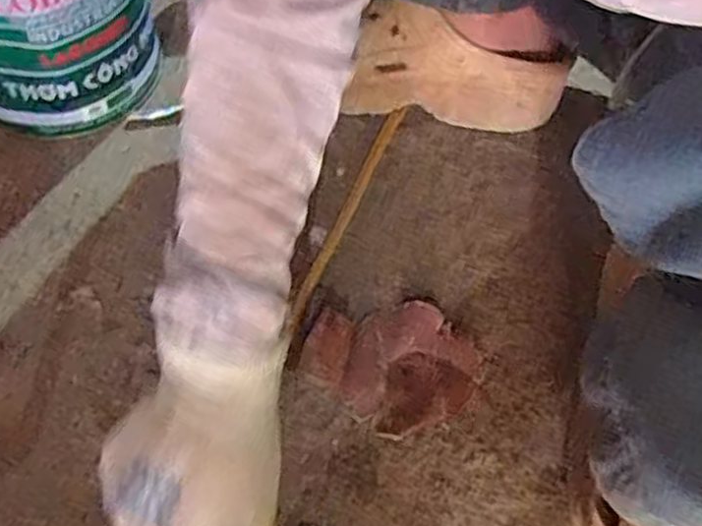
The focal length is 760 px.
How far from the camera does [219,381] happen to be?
0.35 meters

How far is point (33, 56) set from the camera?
51.7 cm

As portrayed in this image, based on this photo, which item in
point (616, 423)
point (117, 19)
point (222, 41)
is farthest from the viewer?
point (117, 19)

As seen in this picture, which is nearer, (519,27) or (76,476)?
(76,476)

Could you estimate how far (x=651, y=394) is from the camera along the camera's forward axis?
34.9cm

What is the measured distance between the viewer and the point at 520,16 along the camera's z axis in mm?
555

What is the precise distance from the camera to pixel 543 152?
63.3cm

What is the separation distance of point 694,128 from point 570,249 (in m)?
0.38

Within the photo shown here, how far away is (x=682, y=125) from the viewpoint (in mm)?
234

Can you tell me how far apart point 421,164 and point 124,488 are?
35.8 centimetres

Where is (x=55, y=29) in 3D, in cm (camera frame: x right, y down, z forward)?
(-20.3, -16.1, 50.7)

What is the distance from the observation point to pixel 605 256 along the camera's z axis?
595 mm

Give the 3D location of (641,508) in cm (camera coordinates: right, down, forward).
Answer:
(13.6, 11.5, 36.4)

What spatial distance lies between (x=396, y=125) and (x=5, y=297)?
1.088 ft

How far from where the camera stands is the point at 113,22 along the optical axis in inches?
21.22

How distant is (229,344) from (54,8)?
290 mm

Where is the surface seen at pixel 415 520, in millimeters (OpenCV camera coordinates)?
(40, 163, 487)

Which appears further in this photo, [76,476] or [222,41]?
[76,476]

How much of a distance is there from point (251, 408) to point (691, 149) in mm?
227

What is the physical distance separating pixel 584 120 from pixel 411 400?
11.50 inches

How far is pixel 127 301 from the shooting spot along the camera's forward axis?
0.54m

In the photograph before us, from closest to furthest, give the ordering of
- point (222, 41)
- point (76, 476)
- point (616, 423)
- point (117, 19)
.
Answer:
point (222, 41)
point (616, 423)
point (76, 476)
point (117, 19)

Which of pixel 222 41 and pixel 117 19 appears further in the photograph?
pixel 117 19
